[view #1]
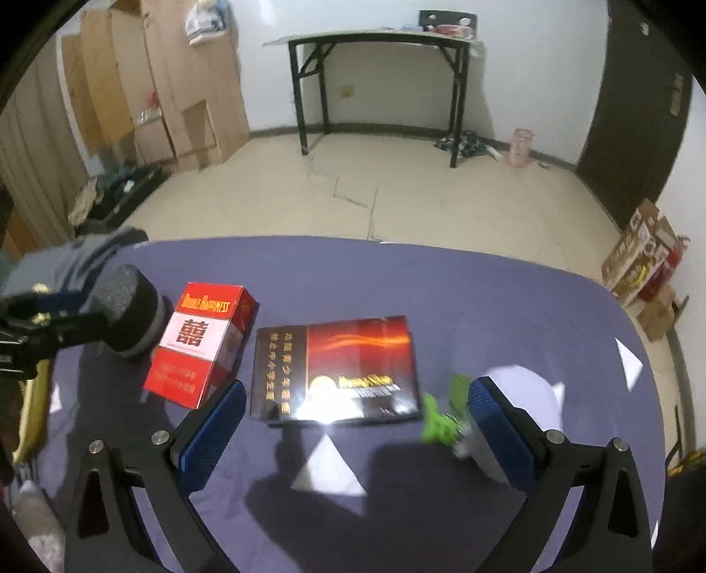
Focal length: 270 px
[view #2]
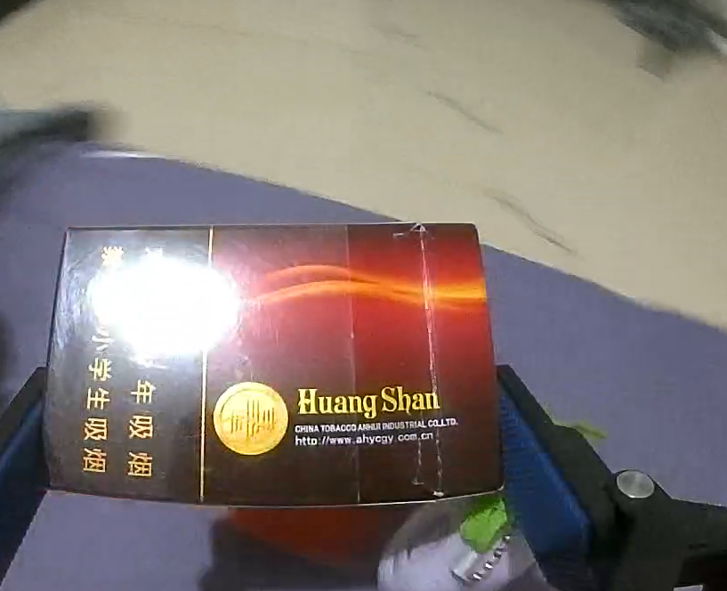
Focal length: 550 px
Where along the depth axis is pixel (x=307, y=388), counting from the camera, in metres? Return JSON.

{"result_m": 0.099}

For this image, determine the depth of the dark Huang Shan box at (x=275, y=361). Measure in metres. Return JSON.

{"result_m": 0.100}

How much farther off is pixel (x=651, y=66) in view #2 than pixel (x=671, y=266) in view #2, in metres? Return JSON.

{"result_m": 0.363}

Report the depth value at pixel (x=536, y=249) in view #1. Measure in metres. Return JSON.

{"result_m": 0.922}

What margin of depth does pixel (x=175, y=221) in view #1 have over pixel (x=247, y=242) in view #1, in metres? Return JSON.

{"result_m": 0.855}

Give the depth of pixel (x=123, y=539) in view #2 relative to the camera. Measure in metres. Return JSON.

{"result_m": 0.217}

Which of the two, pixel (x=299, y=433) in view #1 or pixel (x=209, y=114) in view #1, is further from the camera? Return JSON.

{"result": "pixel (x=209, y=114) in view #1"}

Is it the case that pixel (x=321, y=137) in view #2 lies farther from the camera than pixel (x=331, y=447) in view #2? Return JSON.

{"result": true}

